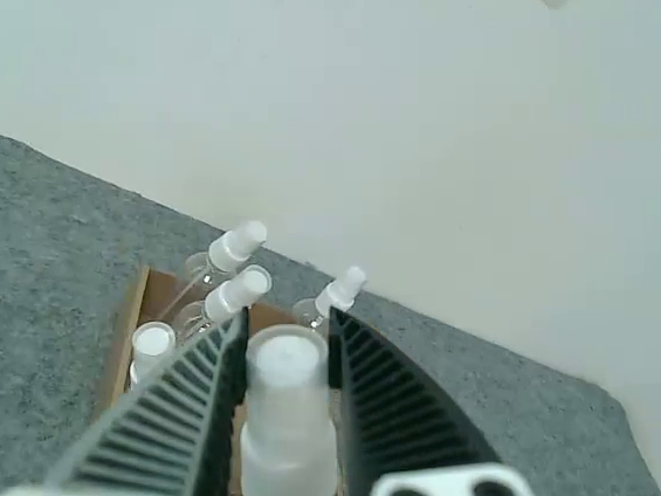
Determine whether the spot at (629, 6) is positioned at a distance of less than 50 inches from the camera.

yes

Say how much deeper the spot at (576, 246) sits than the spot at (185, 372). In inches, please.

21.6

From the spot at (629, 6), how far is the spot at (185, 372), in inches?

21.1

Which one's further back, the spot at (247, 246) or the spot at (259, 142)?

spot at (259, 142)

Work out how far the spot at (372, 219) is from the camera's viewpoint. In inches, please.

24.7

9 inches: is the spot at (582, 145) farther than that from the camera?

yes

